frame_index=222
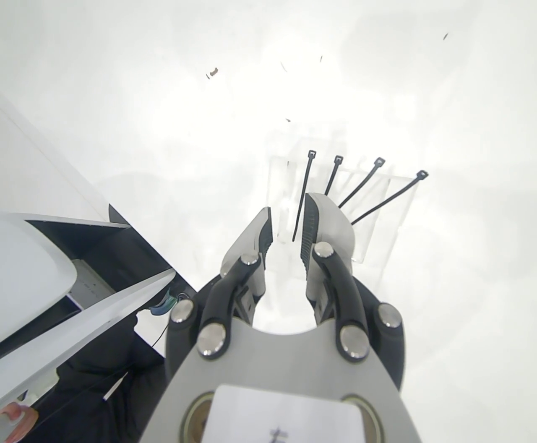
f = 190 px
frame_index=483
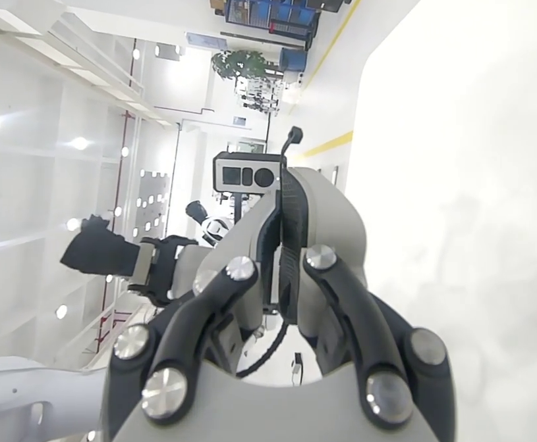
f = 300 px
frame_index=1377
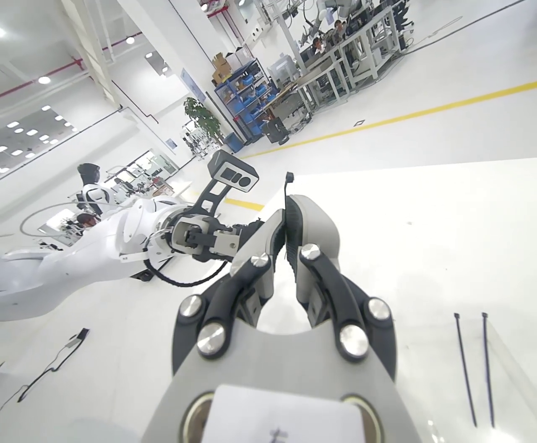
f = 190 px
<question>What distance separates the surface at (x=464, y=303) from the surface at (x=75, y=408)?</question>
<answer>Around 2867 millimeters.</answer>
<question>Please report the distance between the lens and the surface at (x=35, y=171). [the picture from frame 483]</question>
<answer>Around 5067 millimeters.</answer>
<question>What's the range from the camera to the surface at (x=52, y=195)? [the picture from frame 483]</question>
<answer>Around 5453 millimeters.</answer>
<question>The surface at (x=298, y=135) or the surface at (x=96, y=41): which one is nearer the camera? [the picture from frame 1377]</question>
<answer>The surface at (x=298, y=135).</answer>
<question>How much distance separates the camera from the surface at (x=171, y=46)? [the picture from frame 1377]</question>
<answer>Around 3772 millimeters.</answer>
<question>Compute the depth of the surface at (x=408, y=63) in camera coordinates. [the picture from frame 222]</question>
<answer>Around 127 millimeters.</answer>
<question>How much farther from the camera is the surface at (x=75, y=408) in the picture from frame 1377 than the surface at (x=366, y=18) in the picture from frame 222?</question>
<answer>1421 millimeters.</answer>
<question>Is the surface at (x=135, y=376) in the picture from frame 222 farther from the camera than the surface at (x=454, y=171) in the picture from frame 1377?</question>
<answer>Yes.</answer>
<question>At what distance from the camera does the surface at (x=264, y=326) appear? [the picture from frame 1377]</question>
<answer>Around 377 millimeters.</answer>
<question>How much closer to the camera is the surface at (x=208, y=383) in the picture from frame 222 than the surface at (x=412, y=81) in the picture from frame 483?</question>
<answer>373 millimeters.</answer>
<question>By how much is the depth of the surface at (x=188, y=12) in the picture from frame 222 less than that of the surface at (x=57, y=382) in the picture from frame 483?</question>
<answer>319 millimeters.</answer>
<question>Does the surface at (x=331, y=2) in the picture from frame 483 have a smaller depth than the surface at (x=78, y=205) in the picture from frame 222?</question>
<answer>No.</answer>
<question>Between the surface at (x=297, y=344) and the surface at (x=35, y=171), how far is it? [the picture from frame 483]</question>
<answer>Around 5079 millimeters.</answer>
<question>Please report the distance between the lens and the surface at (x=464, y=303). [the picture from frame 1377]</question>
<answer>Around 246 millimeters.</answer>
